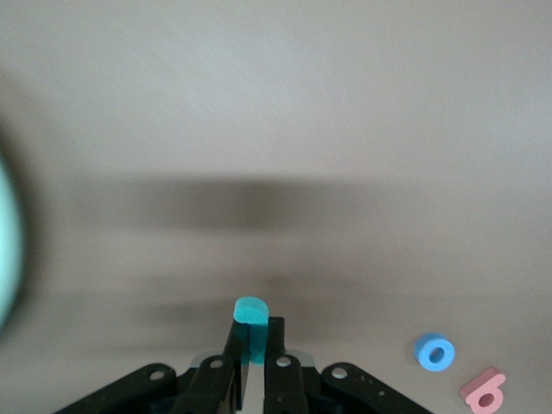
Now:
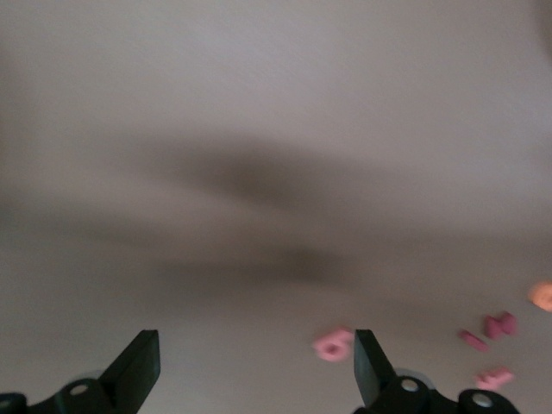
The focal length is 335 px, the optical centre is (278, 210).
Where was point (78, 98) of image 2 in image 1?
[123, 151]
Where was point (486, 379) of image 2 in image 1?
out of view
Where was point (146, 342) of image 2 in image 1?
on the gripper
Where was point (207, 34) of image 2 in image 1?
[267, 42]
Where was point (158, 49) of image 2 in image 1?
[211, 72]
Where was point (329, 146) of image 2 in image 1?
[432, 148]
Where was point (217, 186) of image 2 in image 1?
[305, 224]
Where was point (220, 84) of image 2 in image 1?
[291, 100]
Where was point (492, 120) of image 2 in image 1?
out of view
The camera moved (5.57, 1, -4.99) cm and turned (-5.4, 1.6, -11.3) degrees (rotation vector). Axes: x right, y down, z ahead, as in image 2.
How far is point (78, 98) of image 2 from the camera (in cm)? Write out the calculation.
In image 1: (123, 151)
Lens distortion: small
Corrected for the turn = (123, 151) rotated by (5.4, -1.6, 11.3) degrees = (126, 85)
Shift in x = 126 - 78 = 48 px
Pixels from centre = 126 - 278 = -152 px
Depth = (focal length * move right - pixels from centre * move ahead) / shift = (335 * 5.57 - (-152) * (-4.99)) / 48 = (1865.95 - 758.48) / 48 = 1107.47 / 48 = 23.1 cm
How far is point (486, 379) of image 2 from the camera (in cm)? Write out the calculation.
In image 1: out of view, so can't triangulate
Depth ~ 32.5 cm
